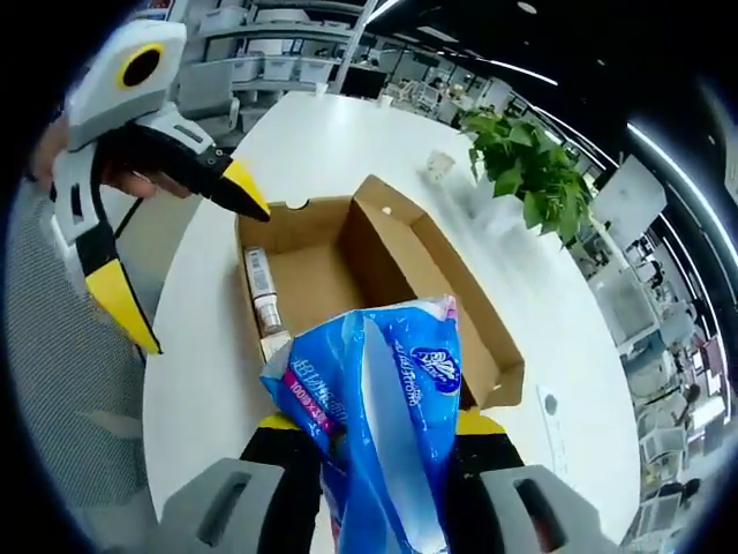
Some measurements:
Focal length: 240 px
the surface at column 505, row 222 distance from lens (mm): 533
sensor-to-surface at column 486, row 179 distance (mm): 495
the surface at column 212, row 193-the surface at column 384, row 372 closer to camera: surface at column 384, row 372
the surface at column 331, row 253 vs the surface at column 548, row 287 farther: surface at column 548, row 287
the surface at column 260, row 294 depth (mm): 251
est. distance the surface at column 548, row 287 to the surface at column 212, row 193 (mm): 699
